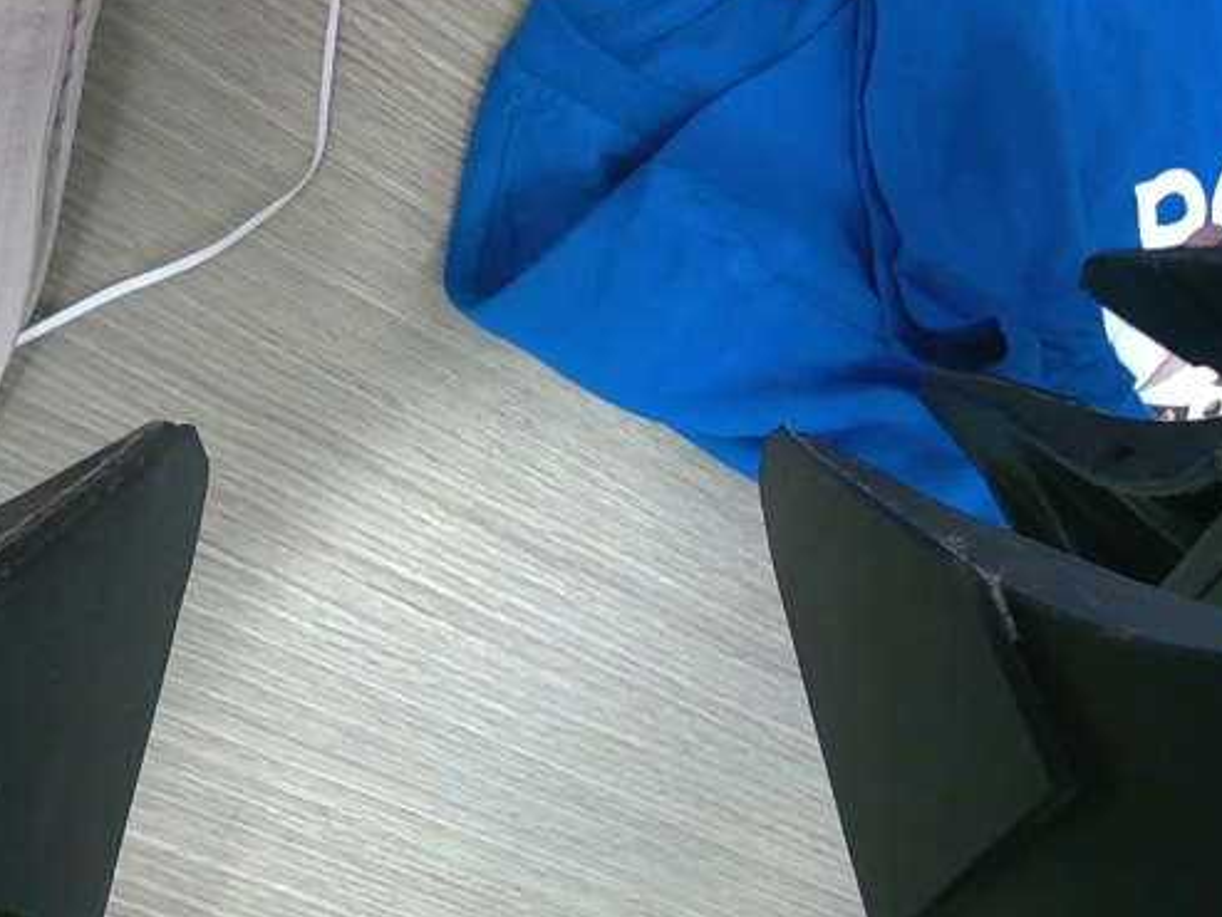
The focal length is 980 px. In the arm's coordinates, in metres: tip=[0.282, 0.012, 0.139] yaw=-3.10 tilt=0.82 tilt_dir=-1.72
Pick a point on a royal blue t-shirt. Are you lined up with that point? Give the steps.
Royal blue t-shirt: pixel (757, 201)
Spot straight below the gripper: (396, 362)
Offset right in the image: about 0.097 m
Offset up in the image: about 0.044 m
Image right, in the arm's axes = (cos(yaw), sin(yaw)) = (cos(-3.10), sin(-3.10)) = (-0.999, -0.042)
Image up, in the arm's axes = (-sin(yaw), cos(yaw)) = (0.042, -0.999)
Move = offset right * image right + offset up * image up = 0.097 * (-0.999, -0.042) + 0.044 * (0.042, -0.999) = (-0.095, -0.048) m
Goal = tip + move = (0.282, 0.012) + (-0.095, -0.048) = (0.187, -0.036) m
Distance to move = sqrt((-0.095)^2 + (-0.048)^2) = 0.106 m
Lined up (within 0.02 m)? 0.106 >= 0.02, so no
